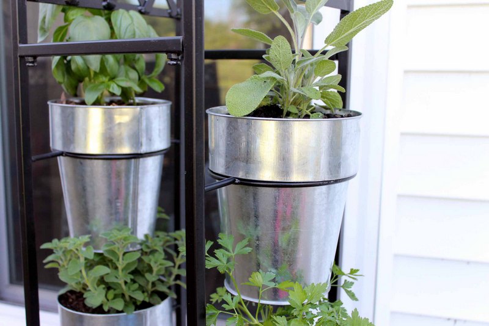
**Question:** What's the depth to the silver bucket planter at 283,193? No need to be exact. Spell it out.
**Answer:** Sixty-seven centimetres

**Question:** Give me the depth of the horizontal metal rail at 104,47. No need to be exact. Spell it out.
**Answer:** Sixty-nine centimetres

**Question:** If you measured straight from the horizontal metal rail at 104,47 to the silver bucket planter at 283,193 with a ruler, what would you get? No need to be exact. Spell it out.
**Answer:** Twenty-one centimetres

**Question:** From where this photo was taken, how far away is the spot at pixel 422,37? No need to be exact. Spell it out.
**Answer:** Eighty-four centimetres

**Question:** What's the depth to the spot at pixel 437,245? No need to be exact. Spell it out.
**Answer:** Eighty-seven centimetres

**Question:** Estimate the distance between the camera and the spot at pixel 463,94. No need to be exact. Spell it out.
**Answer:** Eighty-four centimetres

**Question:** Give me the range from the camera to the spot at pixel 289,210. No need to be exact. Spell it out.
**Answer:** Sixty-eight centimetres

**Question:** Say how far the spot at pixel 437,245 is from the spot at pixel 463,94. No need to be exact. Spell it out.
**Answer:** Seventeen centimetres

